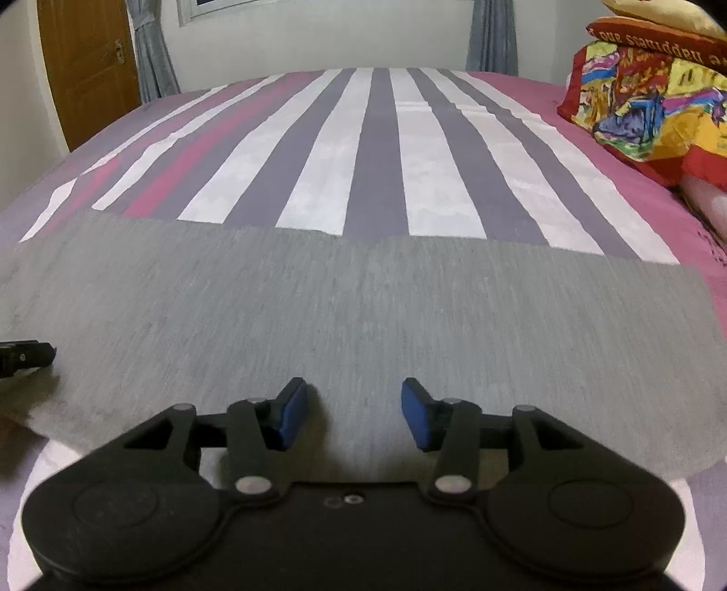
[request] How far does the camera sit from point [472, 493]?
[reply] Approx. 5.3 centimetres.
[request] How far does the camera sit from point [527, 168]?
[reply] Approx. 31.7 centimetres.
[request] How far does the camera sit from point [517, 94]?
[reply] Approx. 63.3 centimetres.
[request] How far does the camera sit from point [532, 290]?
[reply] Approx. 19.2 centimetres.
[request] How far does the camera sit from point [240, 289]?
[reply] Approx. 19.4 centimetres.
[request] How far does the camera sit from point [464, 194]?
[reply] Approx. 27.0 centimetres.
